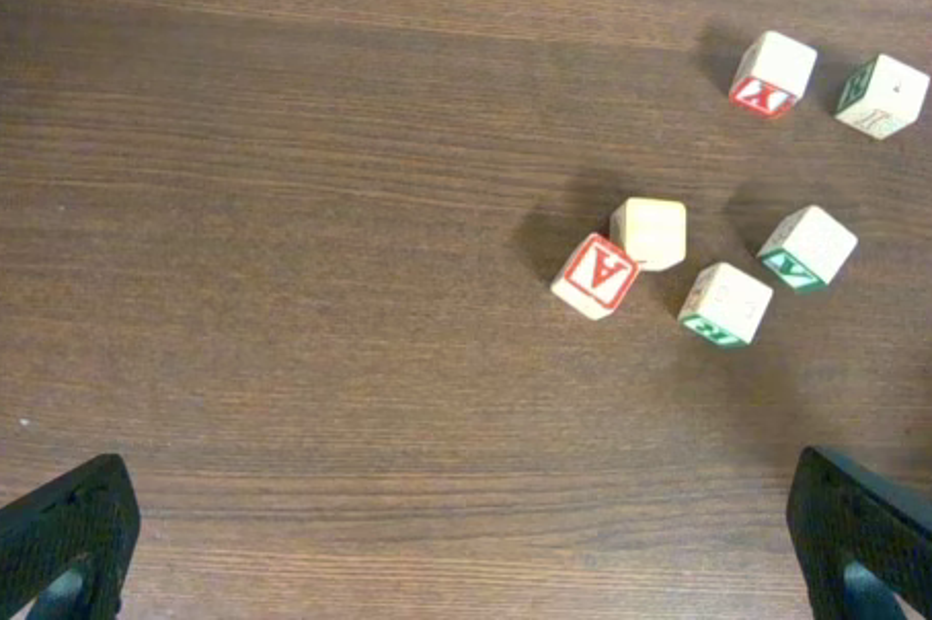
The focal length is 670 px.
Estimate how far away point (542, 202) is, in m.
0.367
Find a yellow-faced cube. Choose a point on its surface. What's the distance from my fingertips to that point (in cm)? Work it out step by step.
Where the fingertips would meet: pixel (460, 488), depth ≈ 9.5 cm
Yellow-faced cube: pixel (649, 233), depth ≈ 33.5 cm
Forward = object depth − fingertip depth = 33.5 − 9.5 = 24.0 cm
Right of the fingertips ≈ 9.3 cm
Down from the fingertips ≈ -4.4 cm
Straight-line distance = √(forward² + right² + down²) = √(24.0² + 9.3² + (-4.4)²) = 26.1 cm
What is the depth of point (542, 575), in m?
0.324
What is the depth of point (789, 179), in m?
0.382
